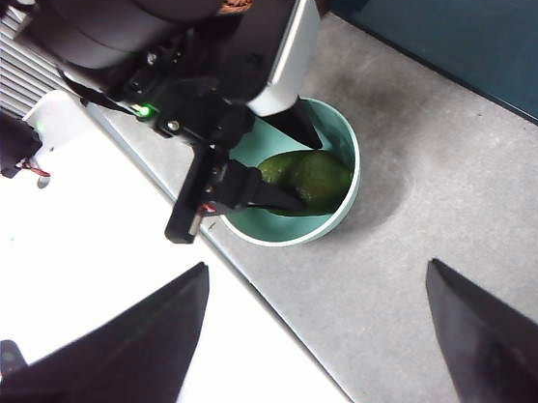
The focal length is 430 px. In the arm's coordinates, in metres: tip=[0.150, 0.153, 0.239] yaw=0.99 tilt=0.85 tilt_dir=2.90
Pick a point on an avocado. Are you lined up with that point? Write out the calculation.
Avocado: at (304, 182)
Where the gripper would land if it went straight down: (425, 329)
Error right in the picture ≈ -0.070 m
Error up in the picture ≈ 0.099 m
Picture right, in the arm's axes = (cos(yaw), sin(yaw)) = (cos(0.99), sin(0.99)) = (0.549, 0.836)
Picture up, in the arm's axes = (-sin(yaw), cos(yaw)) = (-0.836, 0.549)
Move = error right × picture right + error up × picture up = -0.070 × (0.549, 0.836) + 0.099 × (-0.836, 0.549) = (-0.121, -0.004) m
New position = tip + move = (0.150, 0.153) + (-0.121, -0.004) = (0.029, 0.149) m
Distance to move = √((-0.121)² + (-0.004)²) = 0.121 m
Lined up (within 0.02 m)? 0.121 ≥ 0.02, so no
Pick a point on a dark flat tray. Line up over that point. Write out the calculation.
Dark flat tray: at (483, 26)
Where the gripper would land if it went straight down: (425, 329)
Error right in the picture ≈ 0.072 m
Error up in the picture ≈ 0.241 m
Picture right, in the arm's axes = (cos(yaw), sin(yaw)) = (cos(0.99), sin(0.99)) = (0.549, 0.836)
Picture up, in the arm's axes = (-sin(yaw), cos(yaw)) = (-0.836, 0.549)
Move = error right × picture right + error up × picture up = 0.072 × (0.549, 0.836) + 0.241 × (-0.836, 0.549) = (-0.162, 0.193) m
New position = tip + move = (0.150, 0.153) + (-0.162, 0.193) = (-0.012, 0.346) m
Distance to move = √((-0.162)² + 0.193²) = 0.252 m
Lined up before moving (within 0.02 m)? 0.252 ≥ 0.02, so no
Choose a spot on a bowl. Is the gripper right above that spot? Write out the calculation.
Bowl: at (345, 137)
Where the gripper would land if it went straight down: (425, 329)
Error right in the picture ≈ -0.041 m
Error up in the picture ≈ 0.135 m
Picture right, in the arm's axes = (cos(yaw), sin(yaw)) = (cos(0.99), sin(0.99)) = (0.549, 0.836)
Picture up, in the arm's axes = (-sin(yaw), cos(yaw)) = (-0.836, 0.549)
Move = error right × picture right + error up × picture up = -0.041 × (0.549, 0.836) + 0.135 × (-0.836, 0.549) = (-0.135, 0.040) m
New position = tip + move = (0.150, 0.153) + (-0.135, 0.040) = (0.015, 0.193) m
Distance to move = √((-0.135)² + 0.040²) = 0.141 m
Lined up (within 0.02 m)? 0.141 ≥ 0.02, so no
